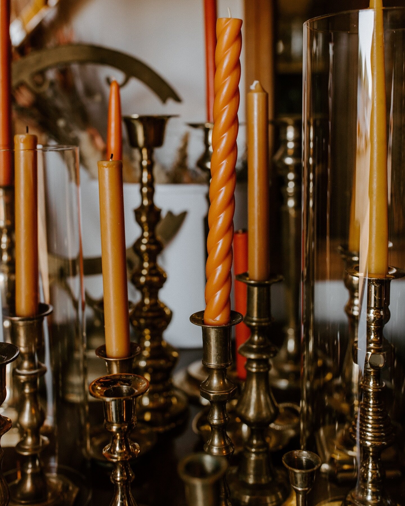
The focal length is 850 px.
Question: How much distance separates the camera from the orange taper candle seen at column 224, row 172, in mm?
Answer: Somewhere near 716 mm.

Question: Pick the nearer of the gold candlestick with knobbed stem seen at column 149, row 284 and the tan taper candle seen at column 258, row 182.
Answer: The tan taper candle.

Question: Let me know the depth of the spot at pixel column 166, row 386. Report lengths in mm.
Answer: Looks like 1027 mm.

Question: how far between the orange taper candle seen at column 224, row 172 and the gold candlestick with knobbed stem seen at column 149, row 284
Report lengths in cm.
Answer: It's about 32.2 cm.

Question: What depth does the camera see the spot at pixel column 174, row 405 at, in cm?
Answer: The spot at pixel column 174, row 405 sits about 103.9 cm away.

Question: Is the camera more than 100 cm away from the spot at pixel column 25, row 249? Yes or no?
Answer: no

